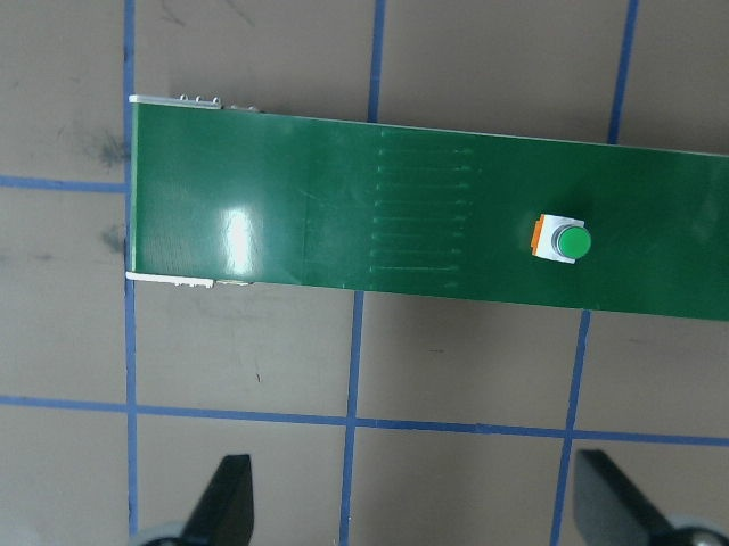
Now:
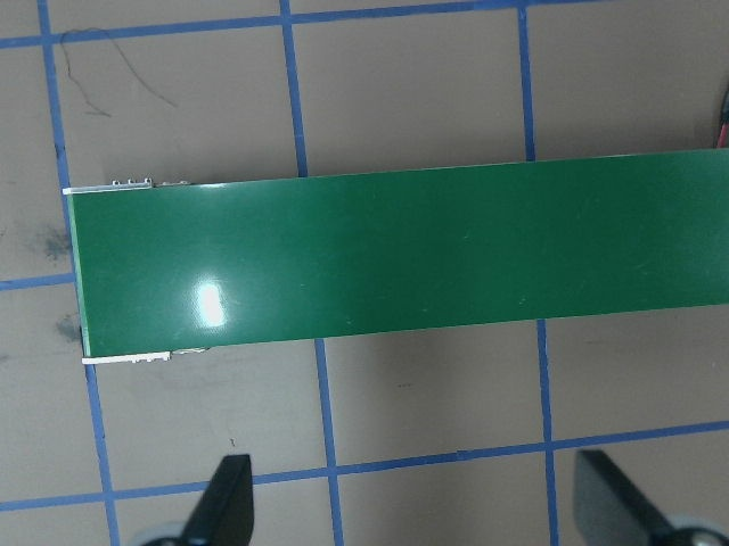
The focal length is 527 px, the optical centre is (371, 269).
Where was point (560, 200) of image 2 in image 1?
[639, 192]
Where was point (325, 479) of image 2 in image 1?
[342, 428]
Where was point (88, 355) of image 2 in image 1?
[132, 270]
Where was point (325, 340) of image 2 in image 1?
[365, 293]
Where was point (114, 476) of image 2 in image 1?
[139, 390]
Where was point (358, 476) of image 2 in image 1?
[375, 430]
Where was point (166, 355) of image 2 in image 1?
[210, 283]
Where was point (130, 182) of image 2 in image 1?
[198, 99]
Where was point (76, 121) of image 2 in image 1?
[148, 26]
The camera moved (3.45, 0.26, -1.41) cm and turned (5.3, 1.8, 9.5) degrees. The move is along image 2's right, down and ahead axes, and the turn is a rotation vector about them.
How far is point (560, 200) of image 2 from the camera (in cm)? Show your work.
Same point in image 1: (639, 192)
Lens distortion: small
Without the rotation = (639, 192) rotated by (-5.3, -1.8, -9.5) degrees = (603, 201)
Parallax in x = 603 - 560 = 43 px
Pixels from centre = 603 - 371 = 232 px
Depth = (focal length * move right - pixels from centre * move ahead) / parallax = (527 * 3.45 - 232 * (-1.41)) / 43 = (1818.15 - (-327.12)) / 43 = 2145.27 / 43 = 49.9 cm
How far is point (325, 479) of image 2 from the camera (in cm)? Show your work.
Same point in image 1: (342, 428)
Lens distortion: small
Without the rotation = (342, 428) rotated by (-5.3, -1.8, -9.5) degrees = (356, 487)
Parallax in x = 356 - 325 = 31 px
Pixels from centre = 356 - 371 = -15 px
Depth = (focal length * move right - pixels from centre * move ahead) / parallax = (527 * 3.45 - (-15) * (-1.41)) / 31 = (1818.15 - 21.15) / 31 = 1797 / 31 = 58.0 cm
